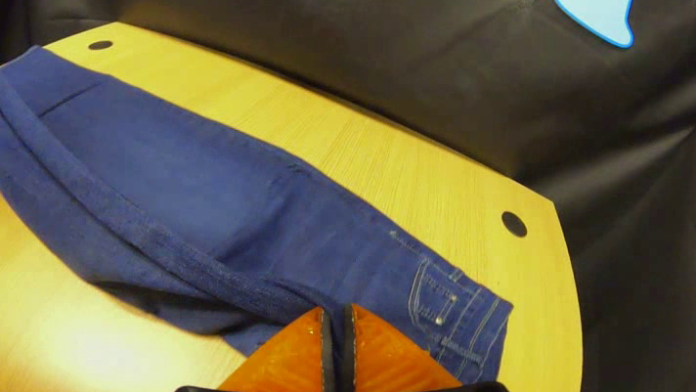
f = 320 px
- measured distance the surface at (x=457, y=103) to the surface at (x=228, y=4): 438 mm
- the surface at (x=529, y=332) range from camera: 290 mm
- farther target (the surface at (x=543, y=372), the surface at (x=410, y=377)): the surface at (x=543, y=372)
